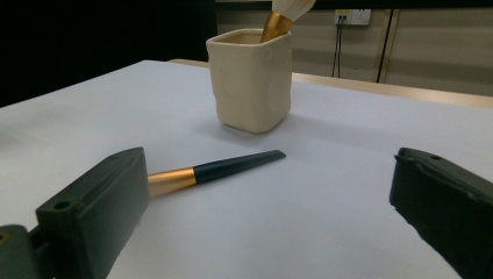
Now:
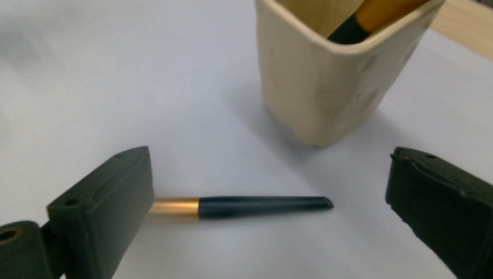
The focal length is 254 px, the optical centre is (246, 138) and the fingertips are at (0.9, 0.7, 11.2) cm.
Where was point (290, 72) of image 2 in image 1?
[233, 76]
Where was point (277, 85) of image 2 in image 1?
[227, 94]
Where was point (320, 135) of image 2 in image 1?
[262, 119]
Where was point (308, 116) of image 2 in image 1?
[251, 103]
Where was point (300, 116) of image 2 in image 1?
[246, 108]
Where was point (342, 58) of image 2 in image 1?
[257, 49]
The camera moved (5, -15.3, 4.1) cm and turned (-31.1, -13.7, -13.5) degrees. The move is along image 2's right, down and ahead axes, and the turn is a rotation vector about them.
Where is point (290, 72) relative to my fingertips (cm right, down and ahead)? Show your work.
Same point in image 1: (233, 76)
Lens distortion: small
Corrected for the turn = (233, 76) rotated by (31.1, 13.7, 13.5) degrees = (345, -112)
Shift in y = -112 - 72 = -184 px
Pixels from centre = -112 - 138 = -250 px
Depth = (focal length · move down - pixels from centre · move ahead) / shift = (254 · (-15.3) - (-250) · 4.1) / (-184) = (-3886.2 - (-1025)) / (-184) = -2861.2 / (-184) = 15.5 cm
Right of the camera = (x - centre x) · depth / focal length = (290 - 246) · 15.5 / 254 = 2.7 cm
Down from the camera = (y - centre y) · depth / focal length = (72 - 138) · 15.5 / 254 = -4.0 cm
From the fingertips = (right, down, depth) - fingertips = (2.7, -4.0, 15.5) - (0.9, 0.7, 11.2) = (1.8, -4.7, 4.3) cm
Between the fingers? no
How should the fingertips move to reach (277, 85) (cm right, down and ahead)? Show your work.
Same point in image 1: (227, 94)
Lens distortion: small
Corrected for the turn = (227, 94) rotated by (31.1, 13.7, 13.5) degrees = (328, -80)
Shift in y = -80 - 85 = -165 px
Pixels from centre = -80 - 138 = -218 px
Depth = (focal length · move down - pixels from centre · move ahead) / shift = (254 · (-15.3) - (-218) · 4.1) / (-165) = (-3886.2 - (-893.8)) / (-165) = -2992.4 / (-165) = 18.1 cm
Right of the camera = (x - centre x) · depth / focal length = (277 - 246) · 18.1 / 254 = 2.2 cm
Down from the camera = (y - centre y) · depth / focal length = (85 - 138) · 18.1 / 254 = -3.8 cm
From the fingertips = (right, down, depth) - fingertips = (2.2, -3.8, 18.1) - (0.9, 0.7, 11.2) = (1.3, -4.5, 6.9) cm
Between the fingers? no
